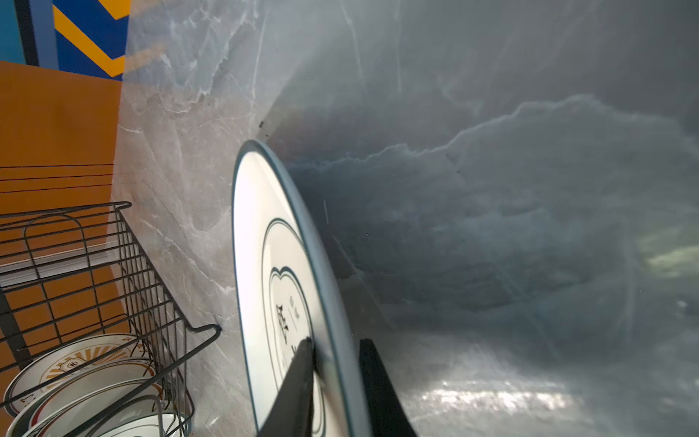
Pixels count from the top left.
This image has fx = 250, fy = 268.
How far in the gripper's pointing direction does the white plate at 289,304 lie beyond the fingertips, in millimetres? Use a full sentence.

The remaining forward travel before the fingers are even with the white plate at 289,304 is 32 mm.

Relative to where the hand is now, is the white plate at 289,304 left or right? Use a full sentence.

Relative to the end effector, the white plate at 289,304 falls on the left.

